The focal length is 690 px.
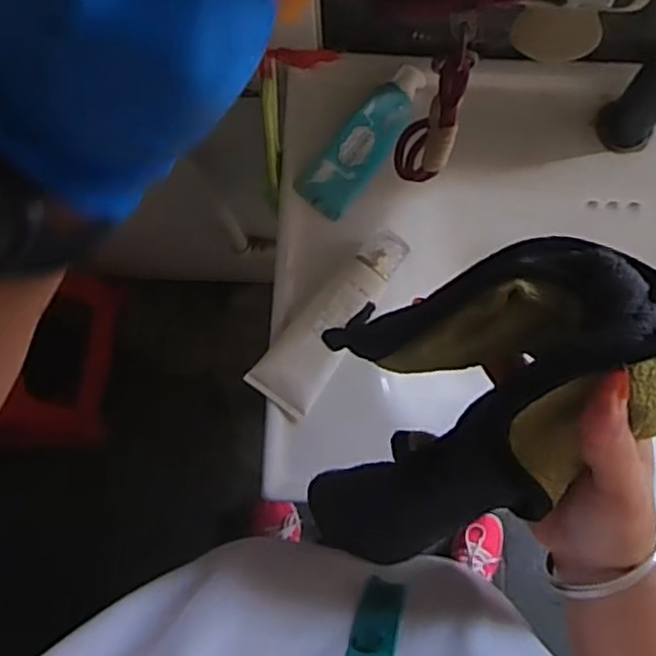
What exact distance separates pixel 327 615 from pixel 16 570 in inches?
42.33

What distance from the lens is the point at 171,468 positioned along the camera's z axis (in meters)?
1.394

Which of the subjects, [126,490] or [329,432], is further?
[126,490]

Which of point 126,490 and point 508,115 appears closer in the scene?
point 508,115

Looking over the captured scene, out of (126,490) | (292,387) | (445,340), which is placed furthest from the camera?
(126,490)

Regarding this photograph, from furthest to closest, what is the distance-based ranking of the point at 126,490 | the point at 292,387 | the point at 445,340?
the point at 126,490, the point at 292,387, the point at 445,340

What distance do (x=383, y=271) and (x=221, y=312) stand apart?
2.930 feet

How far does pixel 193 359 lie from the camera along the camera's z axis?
4.622 feet

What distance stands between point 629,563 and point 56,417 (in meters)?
1.195

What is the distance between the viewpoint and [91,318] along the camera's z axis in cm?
131.3

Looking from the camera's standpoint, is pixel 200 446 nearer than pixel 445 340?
No

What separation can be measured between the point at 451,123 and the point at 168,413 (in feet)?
3.754

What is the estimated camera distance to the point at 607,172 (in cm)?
62.0

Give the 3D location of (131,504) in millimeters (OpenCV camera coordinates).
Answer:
(-383, 344, 1346)

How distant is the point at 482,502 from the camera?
1.015ft

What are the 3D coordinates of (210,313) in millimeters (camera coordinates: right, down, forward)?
(-241, -29, 1411)

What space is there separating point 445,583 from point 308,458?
0.235 metres

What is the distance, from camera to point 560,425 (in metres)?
0.268

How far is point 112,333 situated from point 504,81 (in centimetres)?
94.4

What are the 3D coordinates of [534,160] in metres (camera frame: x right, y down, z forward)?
(0.184, -0.149, 0.615)

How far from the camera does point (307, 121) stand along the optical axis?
0.615 metres

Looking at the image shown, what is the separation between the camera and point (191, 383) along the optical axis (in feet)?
4.629

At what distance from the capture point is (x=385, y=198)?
0.610m
